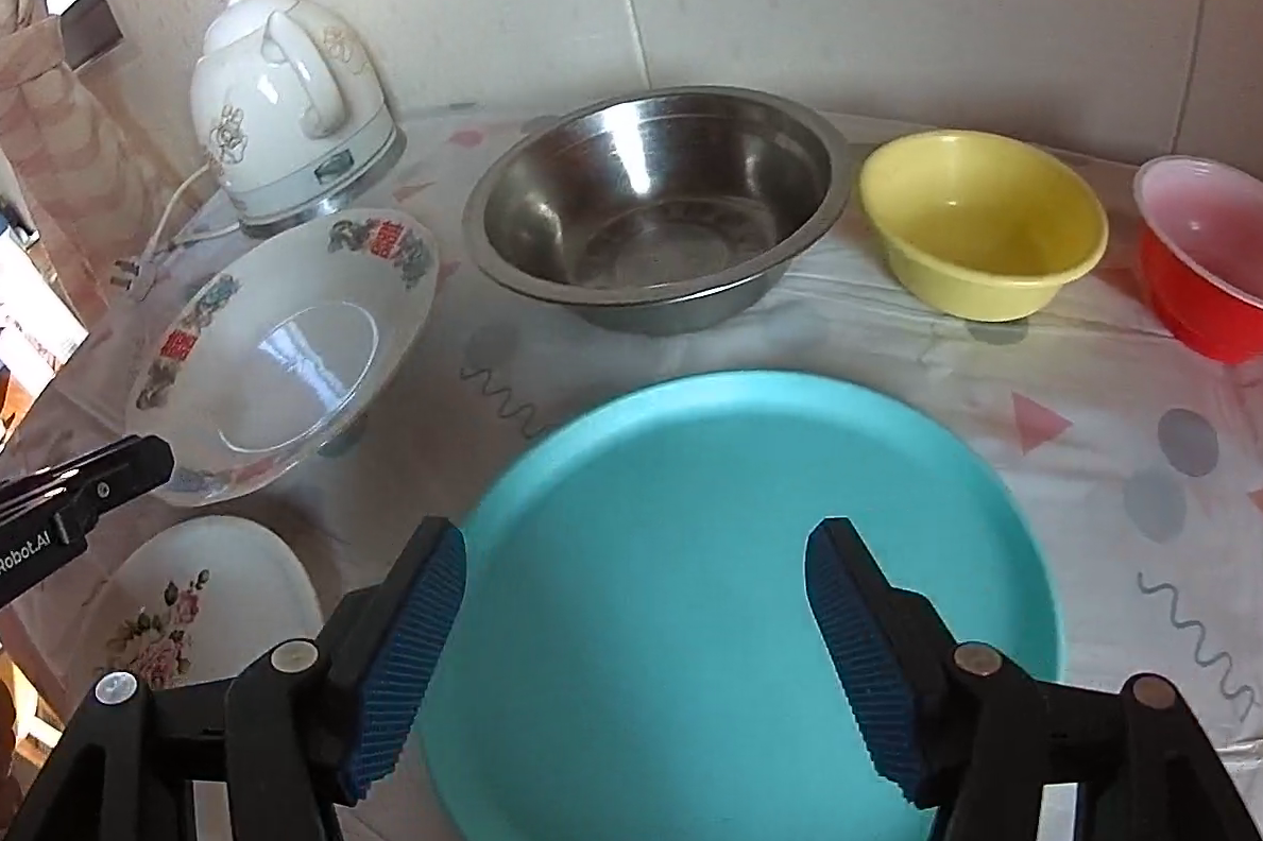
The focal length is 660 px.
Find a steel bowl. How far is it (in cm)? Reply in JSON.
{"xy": [654, 217], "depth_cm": 34.9}
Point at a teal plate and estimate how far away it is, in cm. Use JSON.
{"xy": [734, 652], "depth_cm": 18.6}
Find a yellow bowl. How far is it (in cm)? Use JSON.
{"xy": [984, 222], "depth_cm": 28.8}
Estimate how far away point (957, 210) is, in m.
0.292
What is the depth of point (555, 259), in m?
0.326
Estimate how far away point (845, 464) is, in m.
0.222
